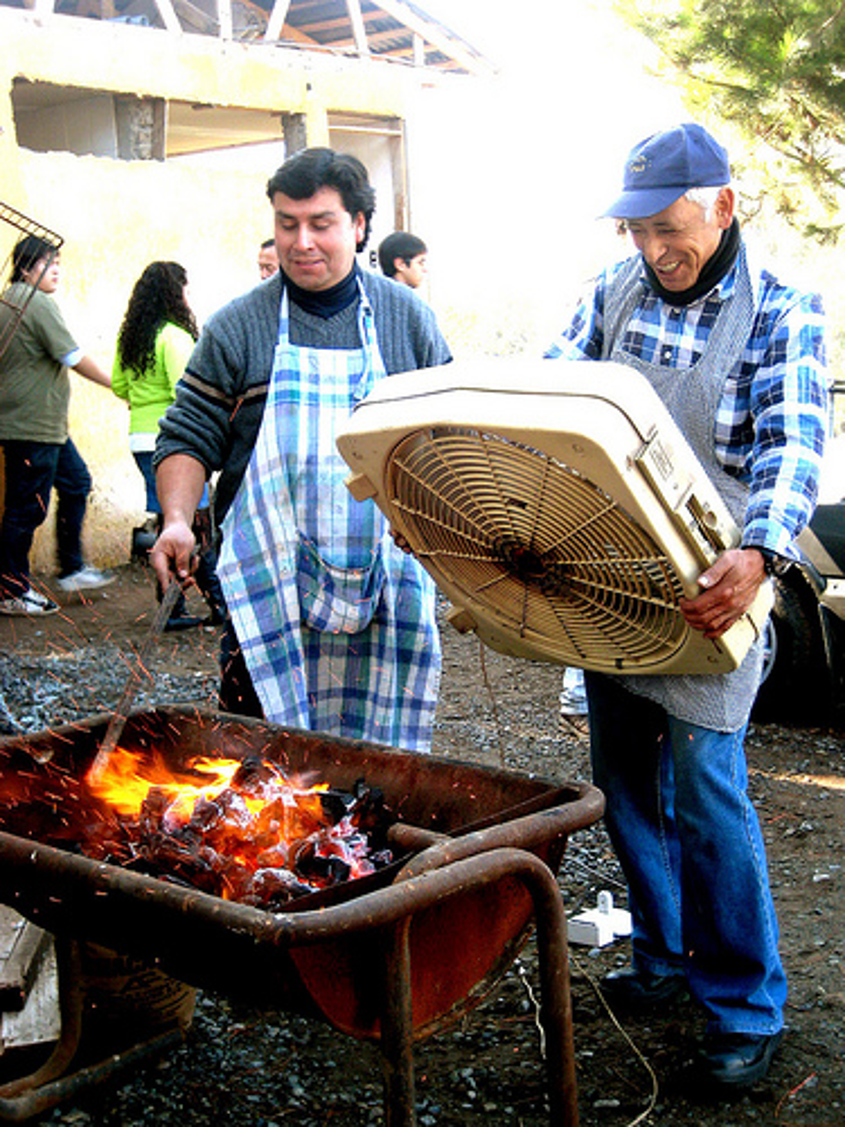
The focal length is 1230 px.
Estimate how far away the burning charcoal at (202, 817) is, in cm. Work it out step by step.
Opposite edges: (201, 798), (201, 832)
Physical size ≈ 7.1 cm
Apparent size = 832 - 798 = 34 px
Distance = focal length · physical size / apparent size = 1230 · 7.1 / 34 = 256.9 cm
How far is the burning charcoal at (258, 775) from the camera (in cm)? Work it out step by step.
Opposite edges: (233, 776), (283, 776)
Physical size ≈ 11.5 cm
Apparent size = 283 - 233 = 50 px
Distance = focal length · physical size / apparent size = 1230 · 11.5 / 50 = 282.9 cm
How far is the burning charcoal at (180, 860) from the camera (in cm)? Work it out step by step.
Opposite edges: (140, 848), (220, 877)
Physical size ≈ 16.7 cm
Apparent size = √((220 - 140)² + (877 - 848)²) = 85 px
Distance = focal length · physical size / apparent size = 1230 · 16.7 / 85 = 241.7 cm
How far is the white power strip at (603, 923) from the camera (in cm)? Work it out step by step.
Opposite edges: (566, 922), (631, 922)
Physical size ≈ 18.9 cm
Apparent size = 631 - 566 = 65 px
Distance = focal length · physical size / apparent size = 1230 · 18.9 / 65 = 357.6 cm
